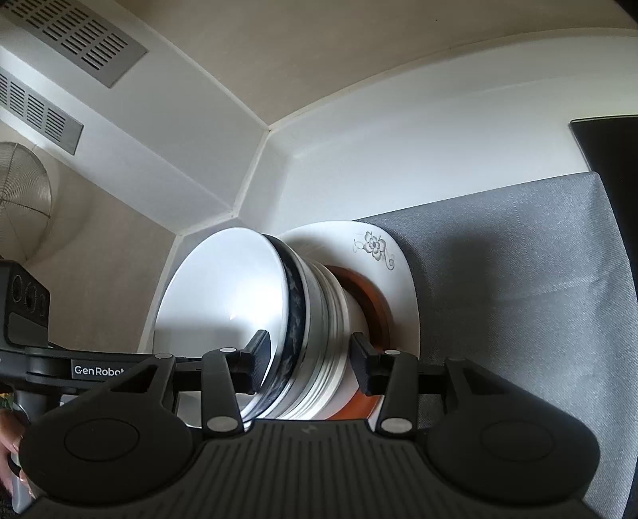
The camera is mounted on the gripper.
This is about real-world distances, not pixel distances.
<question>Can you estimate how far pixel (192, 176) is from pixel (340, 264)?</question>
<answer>approximately 19.1 centimeters</answer>
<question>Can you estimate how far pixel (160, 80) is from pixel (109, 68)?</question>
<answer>approximately 6.7 centimeters</answer>
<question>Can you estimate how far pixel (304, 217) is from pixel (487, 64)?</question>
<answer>approximately 27.1 centimeters</answer>
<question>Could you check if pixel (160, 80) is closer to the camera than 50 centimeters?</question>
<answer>yes</answer>
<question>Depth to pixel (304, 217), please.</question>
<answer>approximately 33.4 centimeters</answer>
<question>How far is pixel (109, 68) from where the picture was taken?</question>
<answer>approximately 20.6 centimeters</answer>
